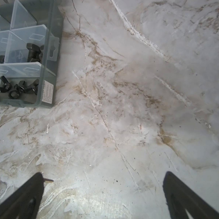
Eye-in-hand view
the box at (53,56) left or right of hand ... Left
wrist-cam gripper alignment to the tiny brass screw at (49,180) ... Left: 9.9 cm, down: 12.6 cm
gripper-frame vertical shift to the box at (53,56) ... Up: 6.5 cm
